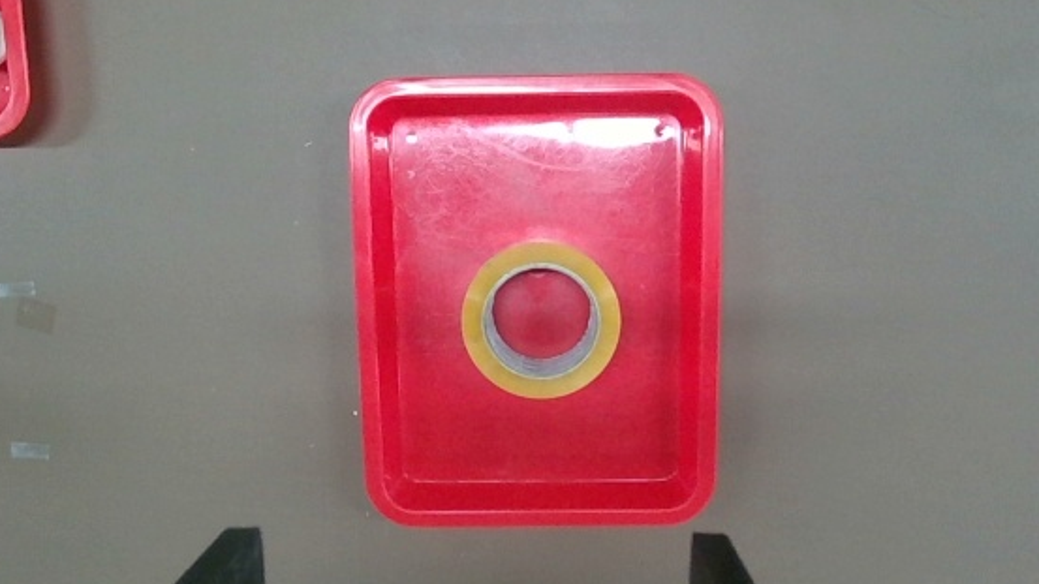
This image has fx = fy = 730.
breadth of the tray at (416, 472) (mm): 266
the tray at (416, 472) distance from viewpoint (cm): 57.6
